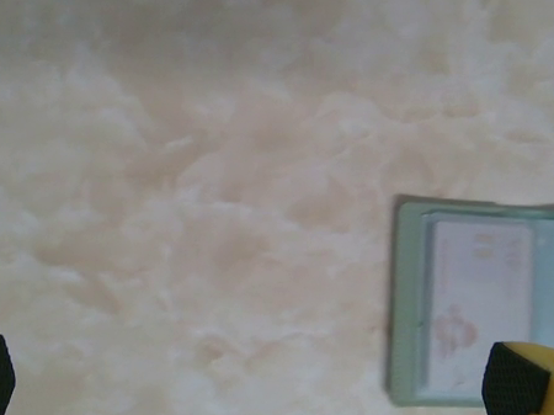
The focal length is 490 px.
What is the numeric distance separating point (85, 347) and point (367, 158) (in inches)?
6.82

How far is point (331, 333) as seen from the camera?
25.6 centimetres

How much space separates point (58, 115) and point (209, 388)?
0.517 feet

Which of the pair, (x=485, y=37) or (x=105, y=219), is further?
(x=485, y=37)

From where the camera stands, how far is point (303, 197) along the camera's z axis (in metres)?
0.25

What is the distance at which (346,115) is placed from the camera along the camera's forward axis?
0.844 ft

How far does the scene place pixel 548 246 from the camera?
0.27m

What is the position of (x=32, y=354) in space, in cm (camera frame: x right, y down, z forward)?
(-12.1, 7.2, 23.3)

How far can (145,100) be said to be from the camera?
0.24 metres

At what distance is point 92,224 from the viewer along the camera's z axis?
0.780ft

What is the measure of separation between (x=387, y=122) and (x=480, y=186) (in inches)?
2.44

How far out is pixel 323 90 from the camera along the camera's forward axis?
0.26 m

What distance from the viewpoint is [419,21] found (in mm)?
263

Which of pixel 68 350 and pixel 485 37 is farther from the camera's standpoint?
pixel 485 37

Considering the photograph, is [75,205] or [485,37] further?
[485,37]

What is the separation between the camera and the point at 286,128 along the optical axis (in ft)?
0.83

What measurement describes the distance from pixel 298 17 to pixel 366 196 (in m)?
0.10

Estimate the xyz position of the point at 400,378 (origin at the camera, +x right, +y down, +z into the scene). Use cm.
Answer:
(6.3, 8.7, 25.6)

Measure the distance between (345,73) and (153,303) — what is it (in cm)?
15.6

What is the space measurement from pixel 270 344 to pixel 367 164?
10.6 cm

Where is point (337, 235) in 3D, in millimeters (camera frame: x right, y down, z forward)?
(31, 15, 257)
